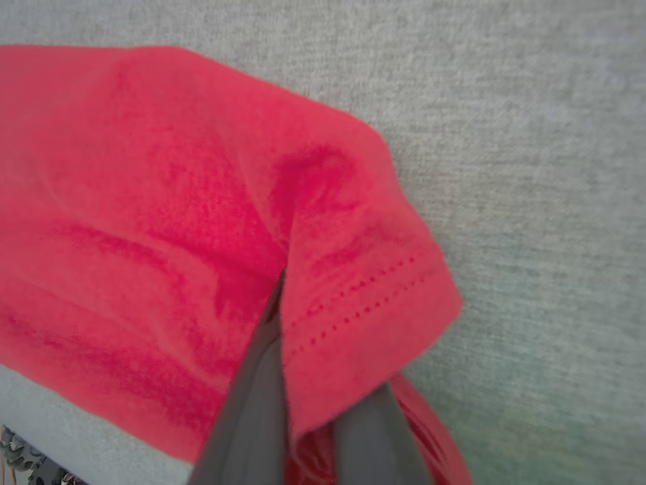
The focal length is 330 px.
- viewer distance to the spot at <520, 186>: 3.1 inches.
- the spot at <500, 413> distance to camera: 3.5 inches.
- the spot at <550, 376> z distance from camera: 3.3 inches.
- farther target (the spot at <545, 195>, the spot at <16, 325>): The spot at <16, 325>.
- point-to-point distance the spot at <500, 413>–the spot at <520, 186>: 2.3 inches.
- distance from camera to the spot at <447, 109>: 3.2 inches.
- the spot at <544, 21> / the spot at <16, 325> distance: 9.3 inches.
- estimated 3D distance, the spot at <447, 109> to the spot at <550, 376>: 2.7 inches.
